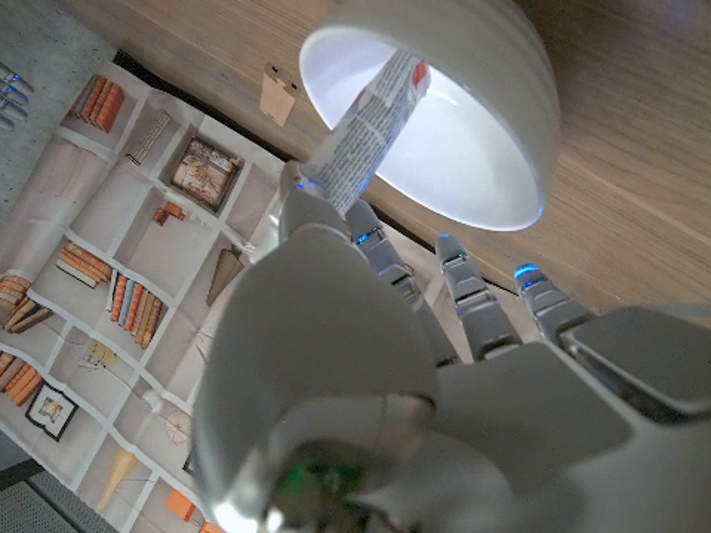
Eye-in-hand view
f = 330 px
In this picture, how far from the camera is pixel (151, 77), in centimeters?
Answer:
About 86.1 centimeters.
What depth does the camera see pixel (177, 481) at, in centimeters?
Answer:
About 70.3 centimeters.
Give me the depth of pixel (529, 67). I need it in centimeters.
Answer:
About 12.1 centimeters.
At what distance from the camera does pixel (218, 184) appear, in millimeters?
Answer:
About 770 millimeters.
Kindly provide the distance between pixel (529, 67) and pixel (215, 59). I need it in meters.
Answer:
About 0.476 meters.
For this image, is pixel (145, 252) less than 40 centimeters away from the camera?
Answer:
No.
